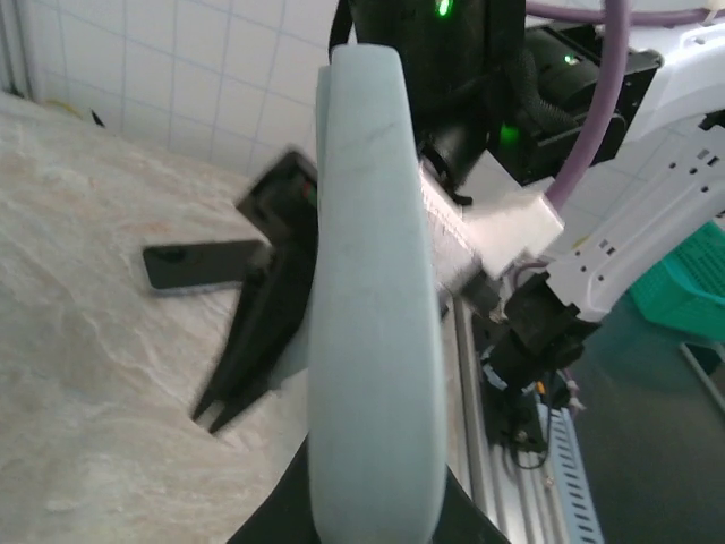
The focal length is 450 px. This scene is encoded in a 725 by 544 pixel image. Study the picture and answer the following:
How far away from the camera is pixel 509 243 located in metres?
0.132

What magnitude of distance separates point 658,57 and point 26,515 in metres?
0.488

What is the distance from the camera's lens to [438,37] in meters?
0.174

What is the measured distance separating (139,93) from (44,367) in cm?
48.4

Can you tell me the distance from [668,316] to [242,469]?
73.5 centimetres

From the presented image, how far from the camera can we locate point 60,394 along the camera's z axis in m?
0.368

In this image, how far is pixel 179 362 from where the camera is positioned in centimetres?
42.6

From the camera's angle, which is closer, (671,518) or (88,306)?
(88,306)

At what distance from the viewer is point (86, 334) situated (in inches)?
16.29

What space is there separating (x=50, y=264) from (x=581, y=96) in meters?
0.499

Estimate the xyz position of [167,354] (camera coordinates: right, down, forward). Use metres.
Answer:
(-0.188, 0.077, 0.427)

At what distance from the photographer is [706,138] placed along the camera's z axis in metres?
0.370

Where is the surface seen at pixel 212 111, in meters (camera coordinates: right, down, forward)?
(-0.236, -0.257, 0.700)

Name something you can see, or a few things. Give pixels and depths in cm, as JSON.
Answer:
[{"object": "teal basket", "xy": [680, 295], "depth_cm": 72.0}, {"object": "dark flat slab", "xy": [204, 266], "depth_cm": 51.0}, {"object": "case", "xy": [374, 317], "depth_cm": 5.2}]

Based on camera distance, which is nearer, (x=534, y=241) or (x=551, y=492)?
(x=534, y=241)

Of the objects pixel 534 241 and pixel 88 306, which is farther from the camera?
pixel 88 306

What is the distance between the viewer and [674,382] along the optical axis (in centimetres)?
67.0

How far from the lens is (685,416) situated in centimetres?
62.1
